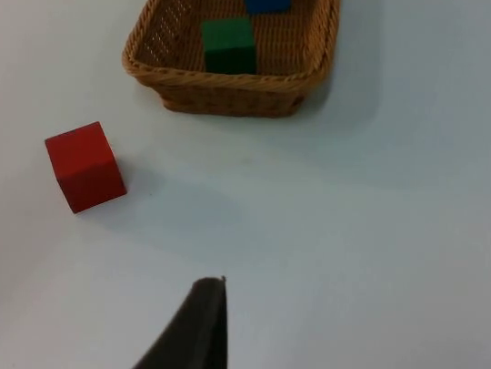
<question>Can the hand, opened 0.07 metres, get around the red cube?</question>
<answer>yes</answer>
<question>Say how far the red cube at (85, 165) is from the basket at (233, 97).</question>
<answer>Around 0.148 metres, point to point.</answer>
